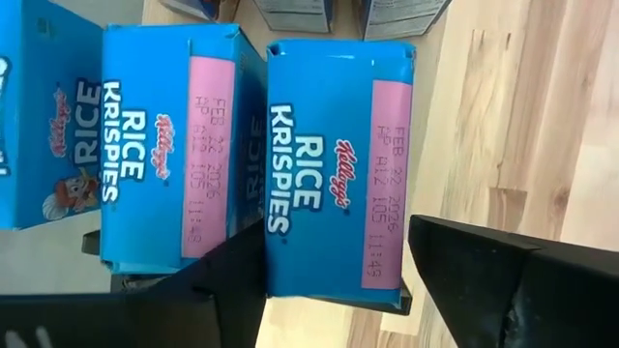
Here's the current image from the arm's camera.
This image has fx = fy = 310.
Operator: Tell me how far into the scene the surface at [569, 230] sits, measured from the camera. Tell me briefly.
Robot: Depth: 0.334 m.
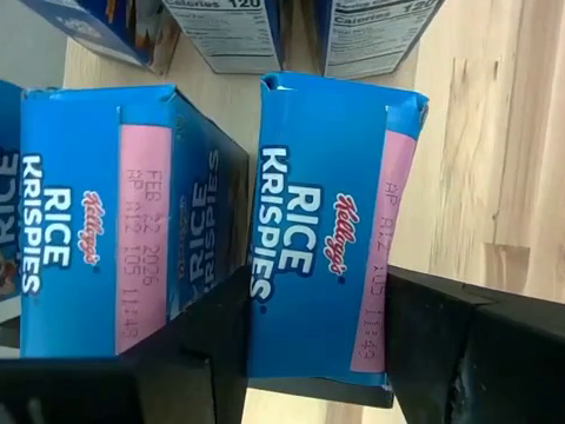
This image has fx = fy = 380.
Operator: Tell me how far into the scene the surface at [431, 371] sits, measured from the camera. Tell me briefly.
Robot: Depth: 0.068 m.
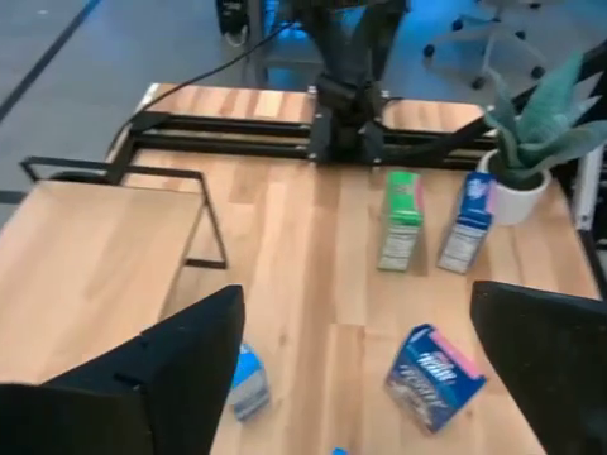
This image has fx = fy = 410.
Operator: Tell me how far into the scene the surface at [282, 80] sits, measured from the camera. Tell me briefly.
Robot: Depth: 2.246 m.
